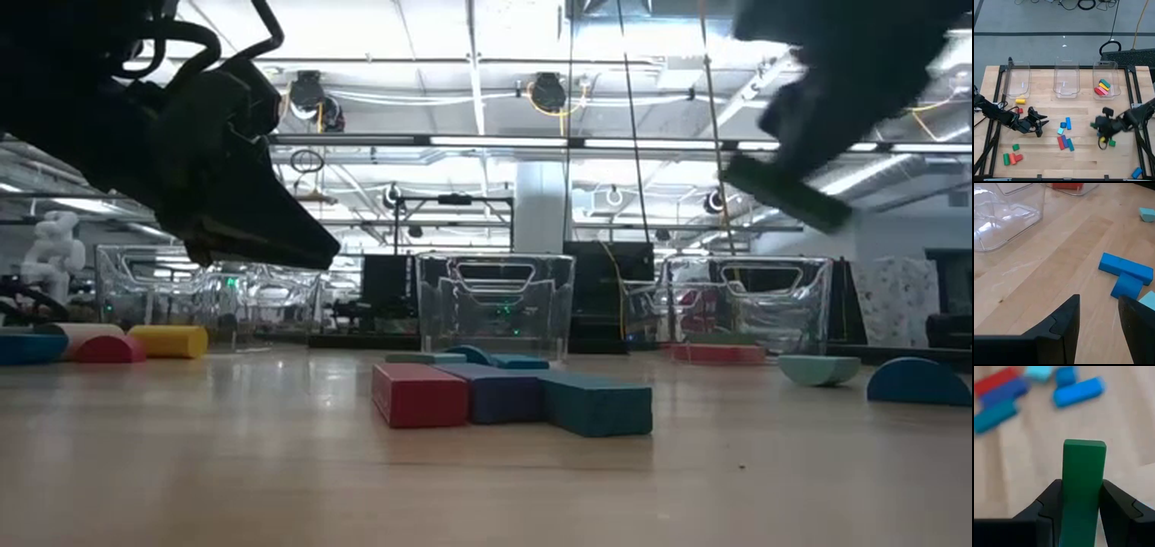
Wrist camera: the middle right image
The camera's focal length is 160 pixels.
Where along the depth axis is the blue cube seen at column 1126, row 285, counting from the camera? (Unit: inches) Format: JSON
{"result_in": 7.5}
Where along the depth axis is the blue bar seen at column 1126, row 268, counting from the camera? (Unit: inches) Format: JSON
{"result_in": 8.5}
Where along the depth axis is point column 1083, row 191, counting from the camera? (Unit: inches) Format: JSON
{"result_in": 16.3}
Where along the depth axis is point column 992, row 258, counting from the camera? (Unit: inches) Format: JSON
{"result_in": 9.1}
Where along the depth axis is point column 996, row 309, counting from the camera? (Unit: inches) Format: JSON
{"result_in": 7.1}
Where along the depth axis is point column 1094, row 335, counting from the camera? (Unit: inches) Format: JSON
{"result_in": 6.5}
